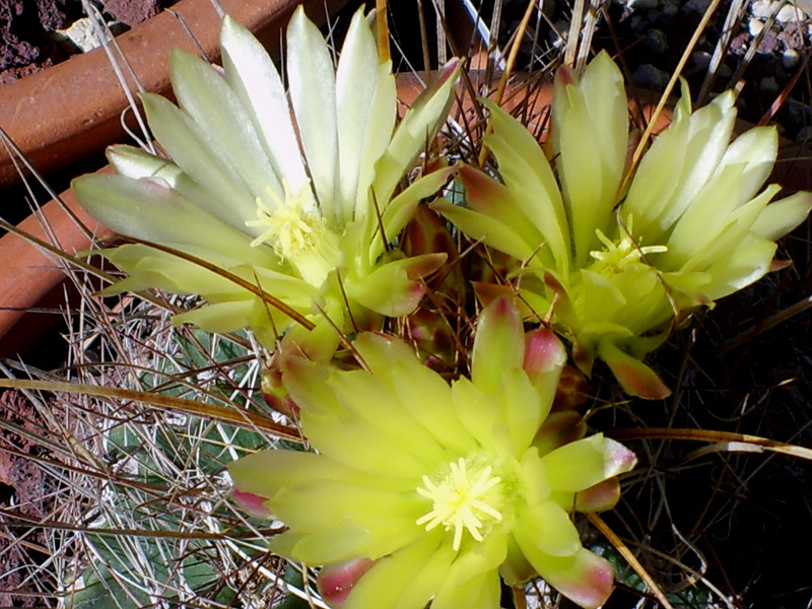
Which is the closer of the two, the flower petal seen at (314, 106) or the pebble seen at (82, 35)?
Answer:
the flower petal
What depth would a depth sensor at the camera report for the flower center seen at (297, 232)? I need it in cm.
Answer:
approx. 16.2 cm
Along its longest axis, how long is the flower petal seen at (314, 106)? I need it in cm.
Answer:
approx. 2.8 cm
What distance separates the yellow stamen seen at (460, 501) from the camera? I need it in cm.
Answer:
approx. 14.4 cm
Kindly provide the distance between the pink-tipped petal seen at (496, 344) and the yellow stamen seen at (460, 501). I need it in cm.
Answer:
approx. 1.7 cm
